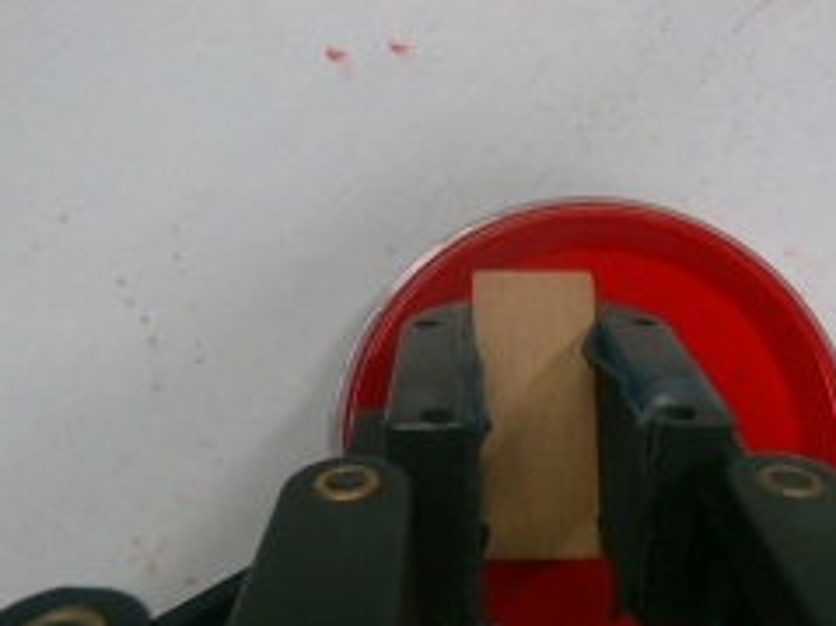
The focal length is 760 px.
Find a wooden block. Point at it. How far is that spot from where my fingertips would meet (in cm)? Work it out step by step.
Where the fingertips would meet: at (523, 387), depth: about 10.8 cm
Wooden block: at (533, 306), depth: about 10.4 cm
Forward = object depth - fingertip depth = 10.4 - 10.8 = -0.4 cm
Right of the fingertips: about 0.1 cm
Down from the fingertips: about -1.1 cm
Total distance = sqrt(forward^2 + right^2 + down^2) = sqrt((-0.4)^2 + 0.1^2 + (-1.1)^2) = 1.2 cm
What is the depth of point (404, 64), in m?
0.141
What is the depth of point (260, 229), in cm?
13.5
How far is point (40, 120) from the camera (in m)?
0.139
